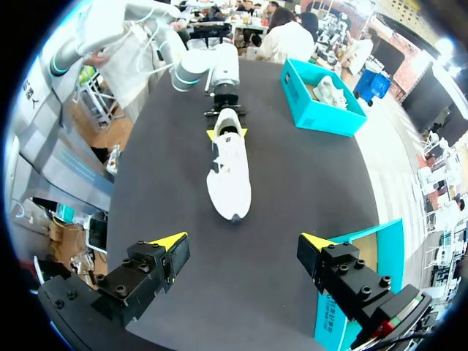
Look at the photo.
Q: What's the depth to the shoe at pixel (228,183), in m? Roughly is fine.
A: I'd say 0.35 metres.
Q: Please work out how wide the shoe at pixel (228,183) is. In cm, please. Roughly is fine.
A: The shoe at pixel (228,183): about 9 centimetres.
